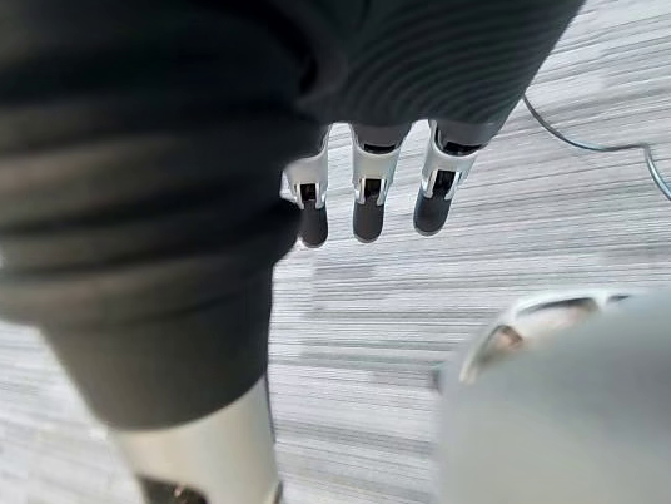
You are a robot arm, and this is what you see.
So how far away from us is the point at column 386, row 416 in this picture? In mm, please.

561

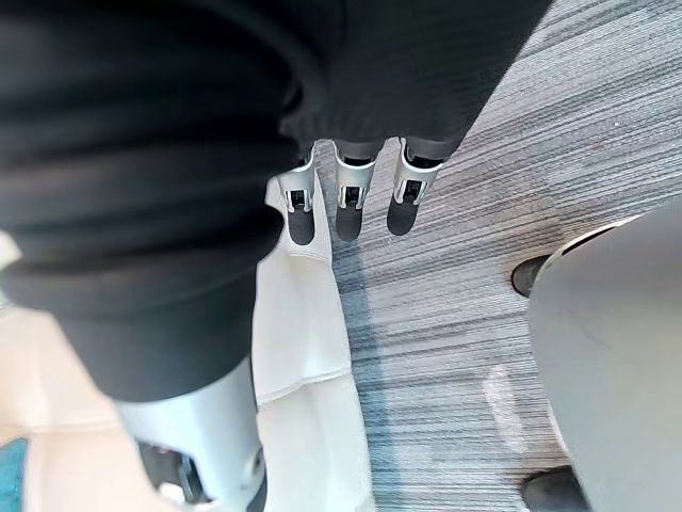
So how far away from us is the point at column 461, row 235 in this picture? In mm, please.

538

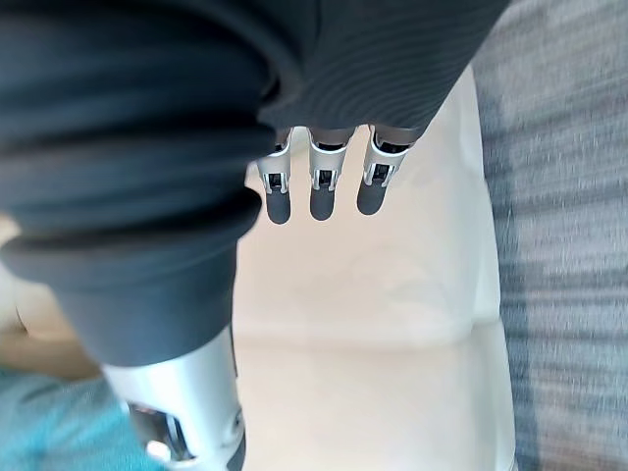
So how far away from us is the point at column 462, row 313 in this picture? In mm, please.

300

